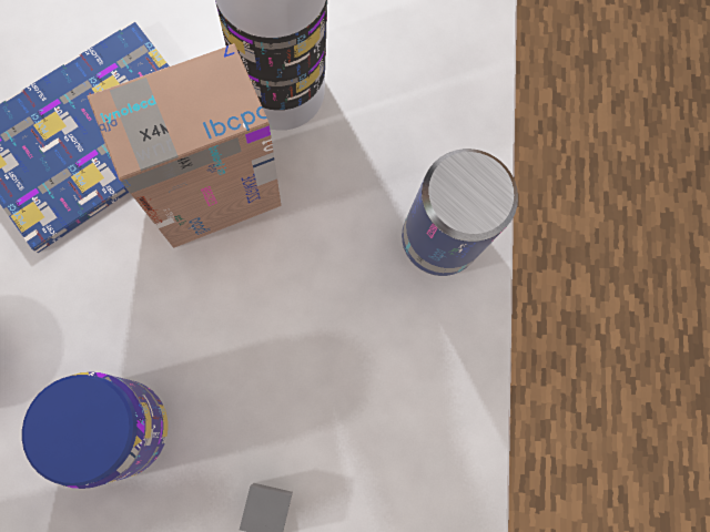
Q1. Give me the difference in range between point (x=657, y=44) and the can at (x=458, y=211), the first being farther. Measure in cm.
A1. by 121.2 centimetres

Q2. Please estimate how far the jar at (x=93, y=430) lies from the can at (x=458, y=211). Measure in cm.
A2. I'd say 27.4 centimetres.

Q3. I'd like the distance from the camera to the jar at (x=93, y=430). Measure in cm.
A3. Roughly 44.9 centimetres.

